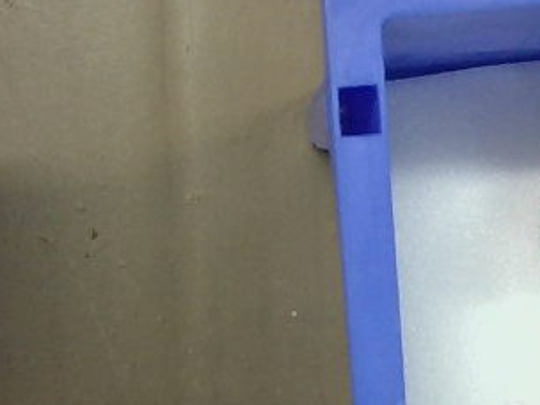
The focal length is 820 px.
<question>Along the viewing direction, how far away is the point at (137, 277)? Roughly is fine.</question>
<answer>about 30 cm</answer>
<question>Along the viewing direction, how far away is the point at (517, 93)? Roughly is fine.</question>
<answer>about 29 cm</answer>
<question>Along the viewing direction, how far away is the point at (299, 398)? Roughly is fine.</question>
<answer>about 30 cm</answer>
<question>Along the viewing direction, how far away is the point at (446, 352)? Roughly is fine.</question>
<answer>about 30 cm</answer>
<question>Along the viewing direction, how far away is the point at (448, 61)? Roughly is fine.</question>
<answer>about 27 cm</answer>
